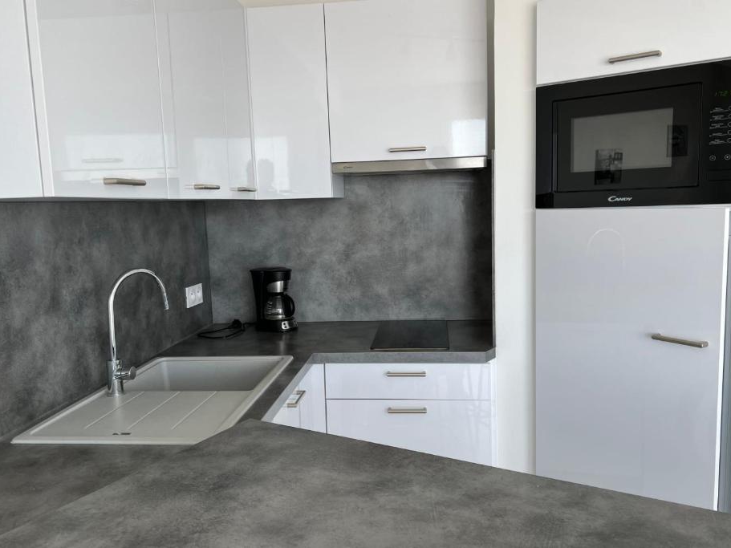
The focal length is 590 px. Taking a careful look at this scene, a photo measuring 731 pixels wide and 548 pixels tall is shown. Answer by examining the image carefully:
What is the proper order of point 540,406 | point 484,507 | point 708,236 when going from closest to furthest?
1. point 484,507
2. point 708,236
3. point 540,406

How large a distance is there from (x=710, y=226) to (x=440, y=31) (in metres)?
1.27

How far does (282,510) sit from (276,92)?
7.30 feet

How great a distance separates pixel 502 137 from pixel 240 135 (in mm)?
1030

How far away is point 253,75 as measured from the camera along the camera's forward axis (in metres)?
2.51

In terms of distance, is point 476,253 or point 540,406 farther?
point 476,253

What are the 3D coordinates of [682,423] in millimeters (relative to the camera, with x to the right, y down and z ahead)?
(1046, 493, 1945)

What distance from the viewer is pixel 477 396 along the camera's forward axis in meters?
2.33

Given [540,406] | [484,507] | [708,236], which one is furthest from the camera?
[540,406]

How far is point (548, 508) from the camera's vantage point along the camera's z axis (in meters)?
0.52

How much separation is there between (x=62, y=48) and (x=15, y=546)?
1.07 m

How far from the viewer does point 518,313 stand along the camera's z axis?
227 centimetres

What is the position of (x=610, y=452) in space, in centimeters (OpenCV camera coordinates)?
(88, 64, 211)

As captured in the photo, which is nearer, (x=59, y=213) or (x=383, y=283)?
(x=59, y=213)

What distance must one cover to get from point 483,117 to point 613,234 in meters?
0.75

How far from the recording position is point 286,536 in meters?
0.50

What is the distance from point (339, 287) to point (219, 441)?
2.26 metres

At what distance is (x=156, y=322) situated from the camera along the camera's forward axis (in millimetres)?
2410

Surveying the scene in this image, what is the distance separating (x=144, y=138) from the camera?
156cm

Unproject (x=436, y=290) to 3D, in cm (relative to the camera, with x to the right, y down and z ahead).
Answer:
(35, 8, 292)

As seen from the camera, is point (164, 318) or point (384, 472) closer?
point (384, 472)

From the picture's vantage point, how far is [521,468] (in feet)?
7.68

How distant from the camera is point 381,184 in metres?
2.88
